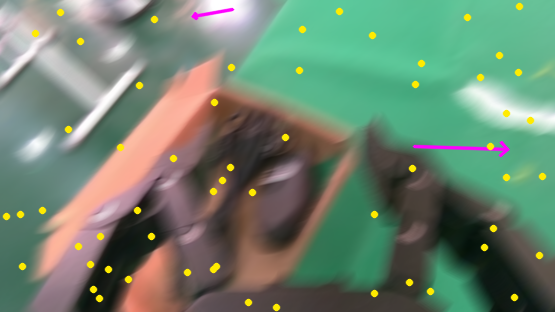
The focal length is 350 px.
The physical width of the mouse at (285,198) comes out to 2.1 inches.
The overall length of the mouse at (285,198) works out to 4.0 inches.
